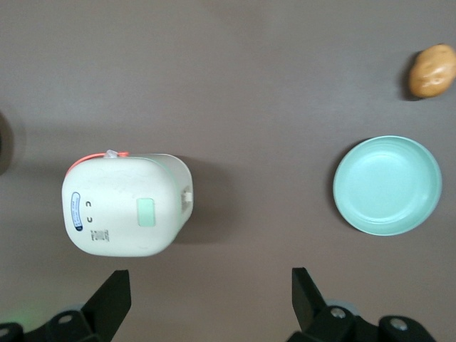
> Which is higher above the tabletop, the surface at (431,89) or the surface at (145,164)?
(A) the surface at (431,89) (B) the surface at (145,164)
B
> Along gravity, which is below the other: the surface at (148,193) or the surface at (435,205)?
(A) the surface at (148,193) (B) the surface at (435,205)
B
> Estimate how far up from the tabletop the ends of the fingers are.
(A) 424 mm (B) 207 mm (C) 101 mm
A
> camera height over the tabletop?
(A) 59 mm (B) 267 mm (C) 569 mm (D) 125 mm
C
